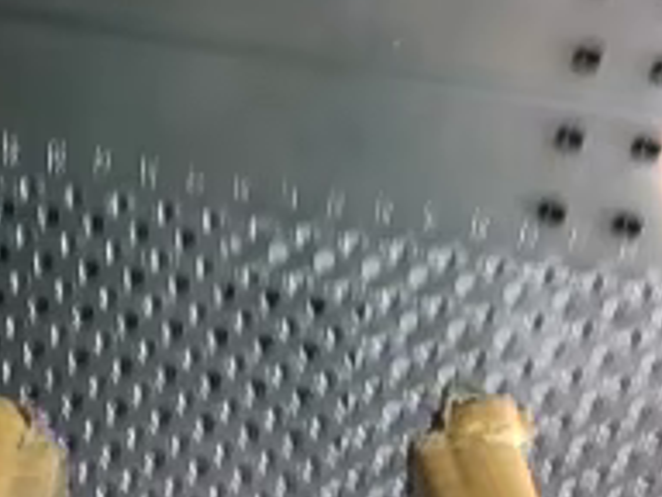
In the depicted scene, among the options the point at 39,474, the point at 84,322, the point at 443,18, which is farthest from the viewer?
the point at 84,322

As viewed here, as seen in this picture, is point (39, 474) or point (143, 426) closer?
point (39, 474)

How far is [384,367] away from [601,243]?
102mm

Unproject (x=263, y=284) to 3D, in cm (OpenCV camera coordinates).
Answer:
(-2.9, 1.5, 44.2)

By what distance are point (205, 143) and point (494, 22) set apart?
0.12 m

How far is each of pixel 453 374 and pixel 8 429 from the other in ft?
1.11

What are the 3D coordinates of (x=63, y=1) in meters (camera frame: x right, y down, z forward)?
(-0.109, -0.101, 0.420)

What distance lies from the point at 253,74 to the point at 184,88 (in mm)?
29

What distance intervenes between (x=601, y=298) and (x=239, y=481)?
0.17 m

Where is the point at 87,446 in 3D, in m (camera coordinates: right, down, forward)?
(-0.109, 0.089, 0.456)

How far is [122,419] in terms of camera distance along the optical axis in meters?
0.46

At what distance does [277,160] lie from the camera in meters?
0.43

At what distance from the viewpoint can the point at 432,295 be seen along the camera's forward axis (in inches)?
17.42

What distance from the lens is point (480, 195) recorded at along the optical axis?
1.425 ft

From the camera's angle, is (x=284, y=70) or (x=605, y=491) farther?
(x=605, y=491)

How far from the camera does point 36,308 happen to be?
44.5cm

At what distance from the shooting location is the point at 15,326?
447 millimetres

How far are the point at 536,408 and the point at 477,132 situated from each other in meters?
0.12

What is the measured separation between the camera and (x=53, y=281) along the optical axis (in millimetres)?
441

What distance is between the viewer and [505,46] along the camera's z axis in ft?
1.39

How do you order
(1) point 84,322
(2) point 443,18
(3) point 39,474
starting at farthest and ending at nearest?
(1) point 84,322, (2) point 443,18, (3) point 39,474

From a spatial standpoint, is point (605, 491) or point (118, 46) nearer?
point (118, 46)

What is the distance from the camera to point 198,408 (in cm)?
45.2
